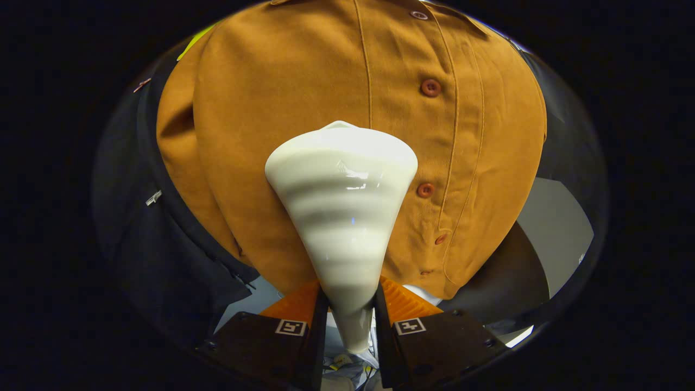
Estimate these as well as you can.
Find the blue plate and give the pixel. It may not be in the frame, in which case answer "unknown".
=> unknown
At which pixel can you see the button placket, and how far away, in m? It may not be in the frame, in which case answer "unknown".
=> (430,87), 0.094 m
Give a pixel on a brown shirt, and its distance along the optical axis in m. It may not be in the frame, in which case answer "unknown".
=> (304,81), 0.087 m
